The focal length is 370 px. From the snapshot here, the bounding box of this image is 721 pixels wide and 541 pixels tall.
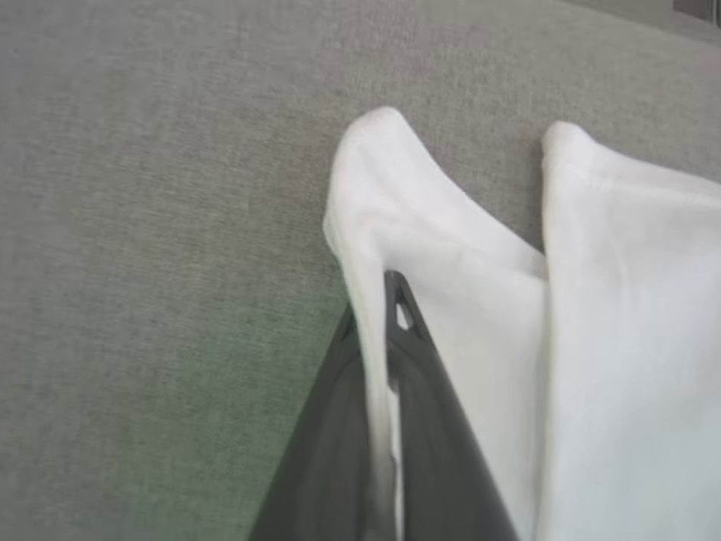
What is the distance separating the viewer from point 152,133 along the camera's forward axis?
0.359 ft

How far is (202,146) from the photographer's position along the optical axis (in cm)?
10.9

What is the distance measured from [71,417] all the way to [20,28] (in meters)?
0.122

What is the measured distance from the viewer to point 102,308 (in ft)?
0.349

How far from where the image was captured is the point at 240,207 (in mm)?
109

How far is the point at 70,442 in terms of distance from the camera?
105mm

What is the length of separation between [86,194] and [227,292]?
0.168ft

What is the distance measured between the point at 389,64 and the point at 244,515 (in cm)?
13.9

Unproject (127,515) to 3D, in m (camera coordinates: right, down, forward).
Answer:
(-0.066, 0.069, 0.104)

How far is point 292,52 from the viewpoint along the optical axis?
11.2 cm

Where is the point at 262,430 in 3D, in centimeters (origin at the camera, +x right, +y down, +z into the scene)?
(-2.8, 4.5, 10.6)

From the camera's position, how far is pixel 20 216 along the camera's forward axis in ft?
0.351

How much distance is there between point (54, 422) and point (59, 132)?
0.085 metres

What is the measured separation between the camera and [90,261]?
107 mm
